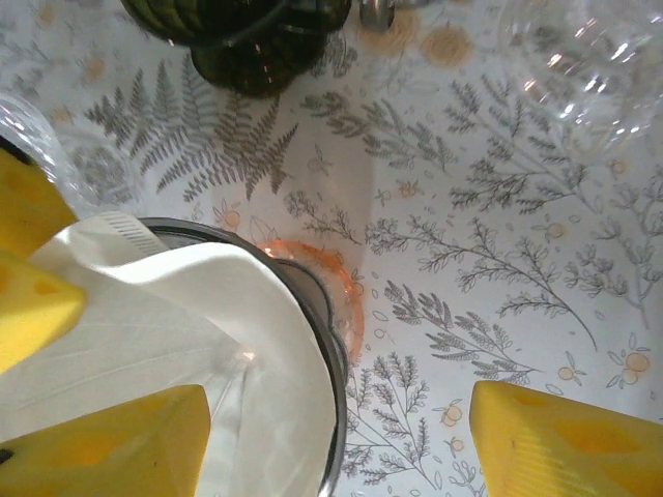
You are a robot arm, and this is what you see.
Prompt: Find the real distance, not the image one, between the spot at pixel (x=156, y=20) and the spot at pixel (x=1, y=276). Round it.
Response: approximately 17 cm

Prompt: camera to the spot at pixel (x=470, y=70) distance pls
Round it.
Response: approximately 26 cm

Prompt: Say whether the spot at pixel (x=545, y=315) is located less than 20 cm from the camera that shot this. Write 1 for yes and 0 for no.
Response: 0

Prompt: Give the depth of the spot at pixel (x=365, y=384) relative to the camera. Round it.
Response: approximately 27 cm

